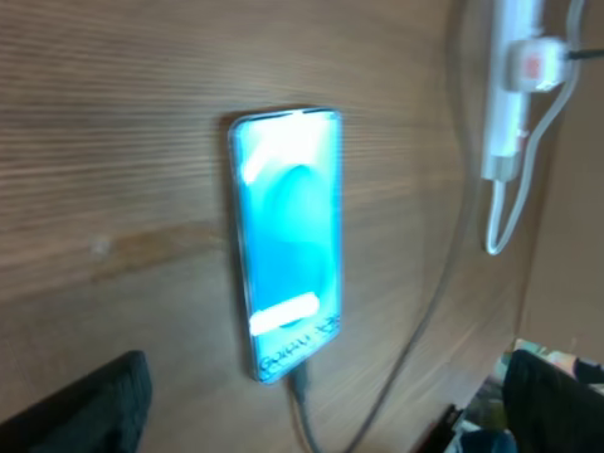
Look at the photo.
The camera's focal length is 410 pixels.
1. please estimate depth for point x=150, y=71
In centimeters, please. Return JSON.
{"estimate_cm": 15.1}
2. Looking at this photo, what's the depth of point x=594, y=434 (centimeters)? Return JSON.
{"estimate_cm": 6.1}
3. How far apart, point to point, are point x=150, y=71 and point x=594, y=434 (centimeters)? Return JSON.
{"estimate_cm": 16.2}
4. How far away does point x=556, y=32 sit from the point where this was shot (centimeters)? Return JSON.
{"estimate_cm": 57.0}
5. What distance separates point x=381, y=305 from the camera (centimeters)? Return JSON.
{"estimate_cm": 32.9}
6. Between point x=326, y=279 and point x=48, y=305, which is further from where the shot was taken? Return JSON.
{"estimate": "point x=326, y=279"}
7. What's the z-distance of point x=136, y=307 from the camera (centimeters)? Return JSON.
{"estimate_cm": 16.7}
